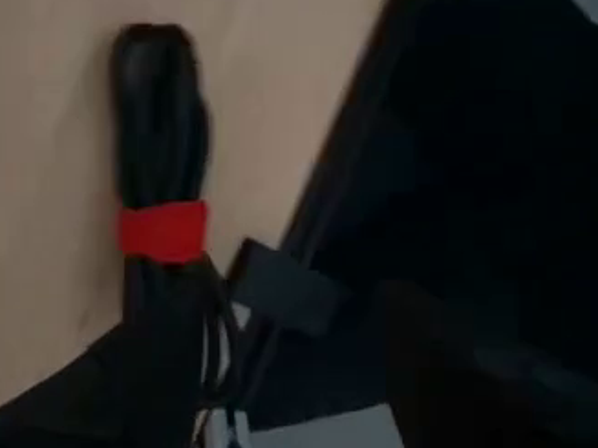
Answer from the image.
Operator: Taking the spot at pixel (x=432, y=352) as the closer one, how much farther is the spot at pixel (x=103, y=41)? Roughly is fine. Tell me briefly.
Robot: I'd say 12 cm.
Operator: Range to the spot at pixel (x=176, y=94)? Roughly is fine. Tell me briefly.
Robot: It's 20 cm away.
Operator: The spot at pixel (x=317, y=163) is how far from the camera? Roughly is fine. Tell me briefly.
Robot: Around 28 cm.
Operator: Compute the depth of the spot at pixel (x=68, y=373) in camera coordinates. Roughly is fine. Tell me briefly.
Robot: Its depth is about 7 cm.
Operator: Please verify whether the lens is less than 10 cm from the spot at pixel (x=48, y=123). (yes/no)
Robot: No.
